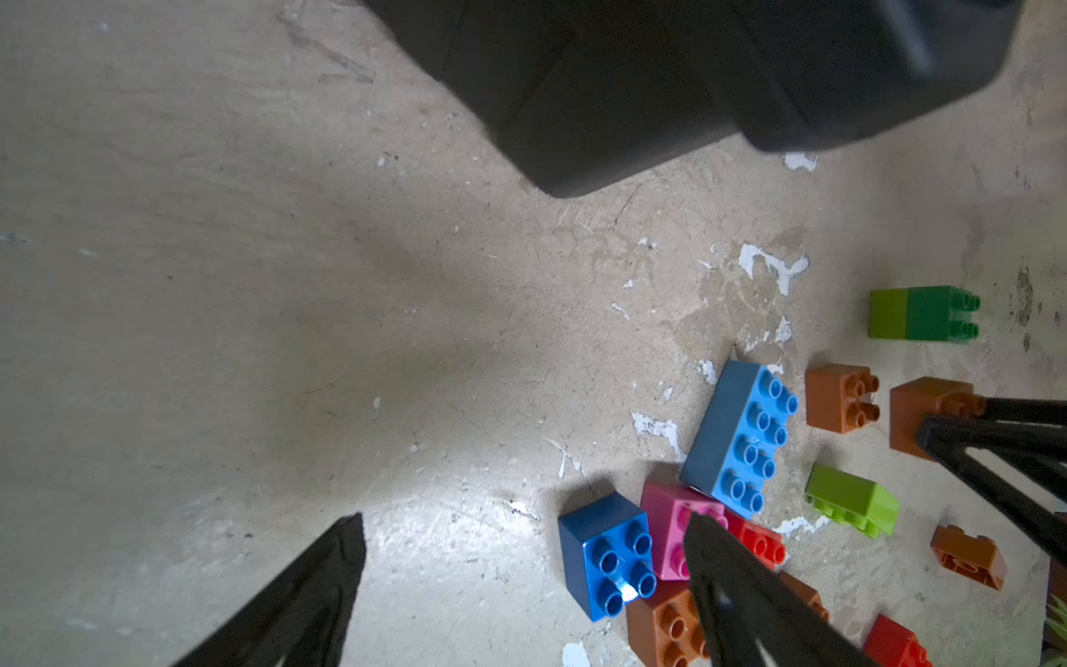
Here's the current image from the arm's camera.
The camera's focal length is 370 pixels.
Can I get the width of the blue brick @ (x=606, y=538), in m? 0.036
Let me know the depth of the blue brick @ (x=606, y=538). Report lengths in m. 0.144
